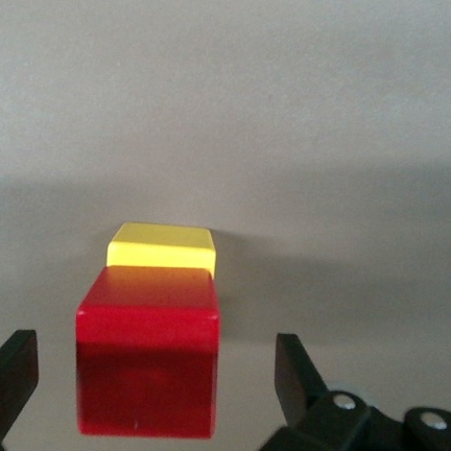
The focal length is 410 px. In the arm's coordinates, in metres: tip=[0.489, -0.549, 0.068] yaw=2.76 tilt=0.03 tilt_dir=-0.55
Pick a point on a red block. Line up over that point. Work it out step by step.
Red block: pixel (148, 351)
Going straight down, the gripper lands at: (157, 357)
Offset right in the image ≈ -0.001 m
Offset up in the image ≈ 0.011 m
Image right, in the arm's axes = (cos(yaw), sin(yaw)) = (cos(2.76), sin(2.76)) = (-0.928, 0.372)
Image up, in the arm's axes = (-sin(yaw), cos(yaw)) = (-0.372, -0.928)
Move = offset right × image right + offset up × image up = -0.001 × (-0.928, 0.372) + 0.011 × (-0.372, -0.928) = (-0.003, -0.011) m
Target = tip + move = (0.489, -0.549) + (-0.003, -0.011) = (0.486, -0.560) m
Length of the move = √((-0.003)² + (-0.011)²) = 0.011 m
Lined up to begin with (within 0.02 m)? 0.011 < 0.02, so yes
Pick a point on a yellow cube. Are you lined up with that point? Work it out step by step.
Yellow cube: pixel (161, 245)
Going straight down, the gripper lands at: (157, 357)
Offset right in the image ≈ 0.000 m
Offset up in the image ≈ 0.041 m
Image right, in the arm's axes = (cos(yaw), sin(yaw)) = (cos(2.76), sin(2.76)) = (-0.928, 0.372)
Image up, in the arm's axes = (-sin(yaw), cos(yaw)) = (-0.372, -0.928)
Move = offset right × image right + offset up × image up = 0.000 × (-0.928, 0.372) + 0.041 × (-0.372, -0.928) = (-0.015, -0.038) m
Target = tip + move = (0.489, -0.549) + (-0.015, -0.038) = (0.474, -0.587) m
Length of the move = √((-0.015)² + (-0.038)²) = 0.041 m
Lined up (within 0.02 m)? 0.041 ≥ 0.02, so no
